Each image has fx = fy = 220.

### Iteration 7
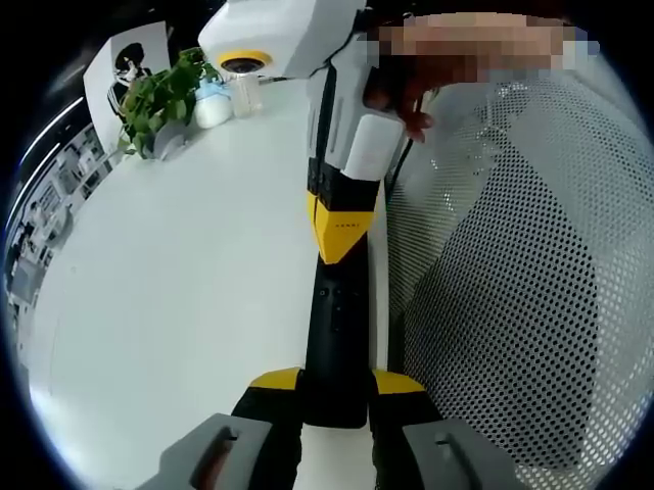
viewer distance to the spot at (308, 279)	7 in
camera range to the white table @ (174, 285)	6 in
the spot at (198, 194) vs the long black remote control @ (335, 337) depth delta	5 in

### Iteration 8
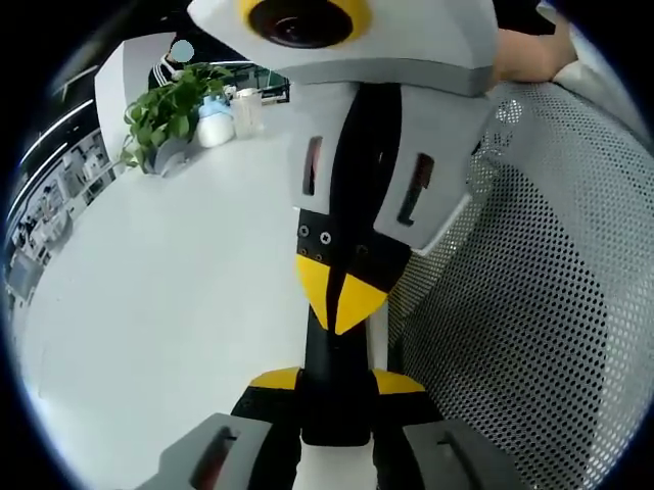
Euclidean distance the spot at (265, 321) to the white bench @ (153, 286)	6 in
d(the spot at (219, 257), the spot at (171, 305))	3 in

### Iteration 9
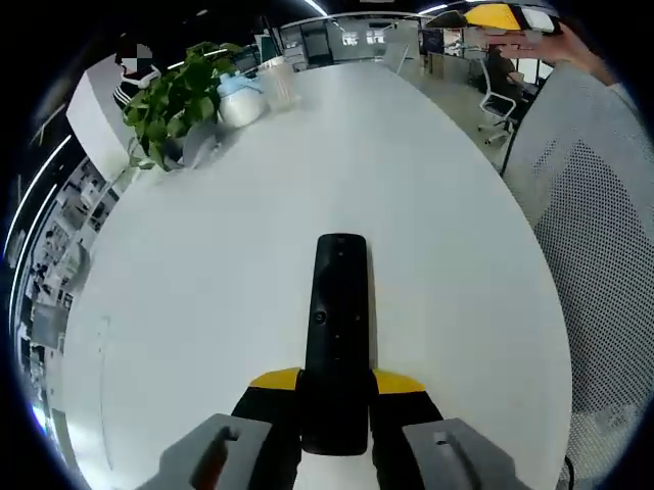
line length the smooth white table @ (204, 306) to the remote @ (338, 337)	6 in
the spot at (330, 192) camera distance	9 in
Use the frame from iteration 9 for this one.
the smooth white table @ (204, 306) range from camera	7 in
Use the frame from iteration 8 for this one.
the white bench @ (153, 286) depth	7 in
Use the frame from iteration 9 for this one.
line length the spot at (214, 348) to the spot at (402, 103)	20 in
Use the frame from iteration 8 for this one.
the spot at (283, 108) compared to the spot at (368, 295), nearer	The spot at (368, 295)
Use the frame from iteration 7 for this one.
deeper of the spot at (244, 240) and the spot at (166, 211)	The spot at (166, 211)
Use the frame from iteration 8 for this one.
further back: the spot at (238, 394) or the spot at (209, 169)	The spot at (209, 169)
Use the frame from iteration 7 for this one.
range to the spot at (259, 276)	7 in
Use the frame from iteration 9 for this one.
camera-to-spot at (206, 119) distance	13 in
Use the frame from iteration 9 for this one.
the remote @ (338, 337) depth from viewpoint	5 in
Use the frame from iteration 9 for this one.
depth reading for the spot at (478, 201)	7 in
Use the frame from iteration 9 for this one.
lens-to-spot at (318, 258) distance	6 in
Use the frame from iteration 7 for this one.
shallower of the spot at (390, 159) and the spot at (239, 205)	The spot at (390, 159)
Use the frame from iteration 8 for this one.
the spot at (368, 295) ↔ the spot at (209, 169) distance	17 in
